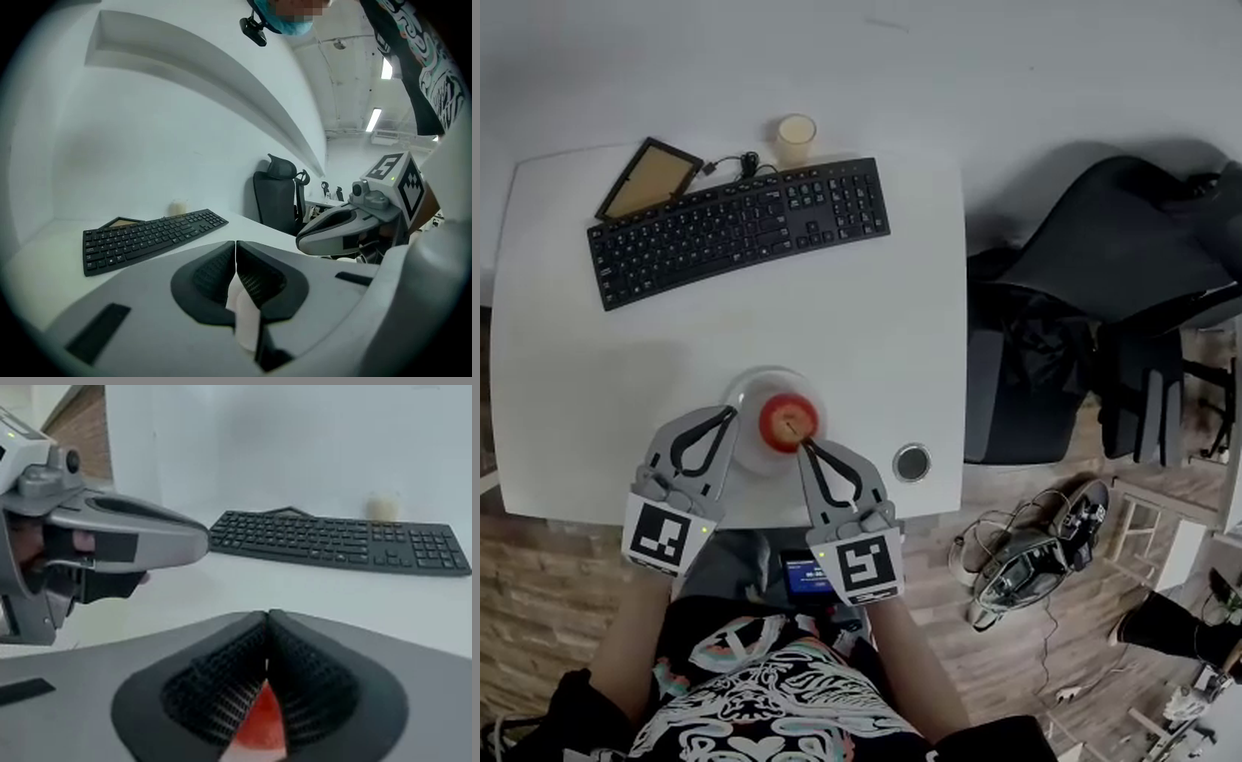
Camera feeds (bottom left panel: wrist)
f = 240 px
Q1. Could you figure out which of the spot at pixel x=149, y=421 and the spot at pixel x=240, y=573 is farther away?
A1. The spot at pixel x=149, y=421.

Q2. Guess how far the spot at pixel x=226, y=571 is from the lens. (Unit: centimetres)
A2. 39.5 centimetres.

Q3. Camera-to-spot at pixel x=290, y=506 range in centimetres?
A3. 58.3 centimetres.

